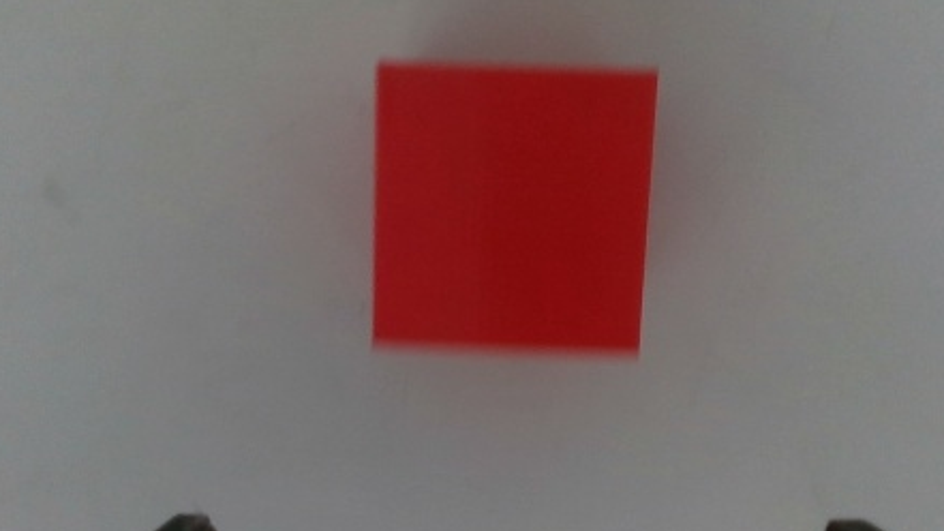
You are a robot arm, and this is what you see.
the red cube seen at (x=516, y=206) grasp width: 48 mm.
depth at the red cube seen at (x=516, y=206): 172 mm.
